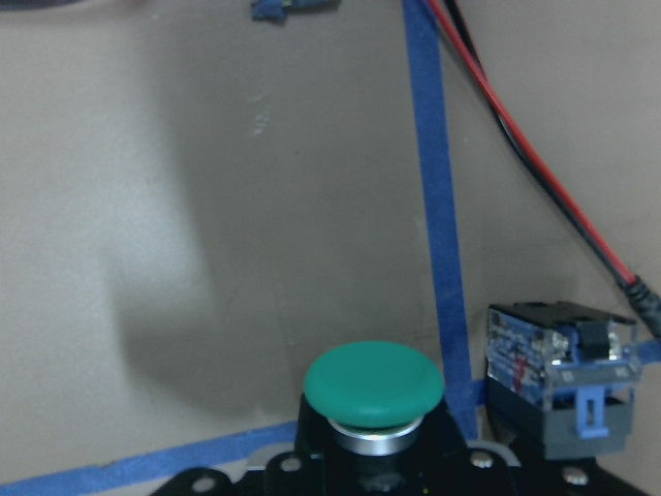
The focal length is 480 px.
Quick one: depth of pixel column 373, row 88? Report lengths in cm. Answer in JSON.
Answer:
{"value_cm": 14.3}
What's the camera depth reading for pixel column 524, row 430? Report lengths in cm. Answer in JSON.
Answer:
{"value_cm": 14.7}
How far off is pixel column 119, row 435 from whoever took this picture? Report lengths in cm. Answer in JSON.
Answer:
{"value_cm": 15.0}
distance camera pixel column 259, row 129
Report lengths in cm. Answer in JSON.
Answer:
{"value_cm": 14.0}
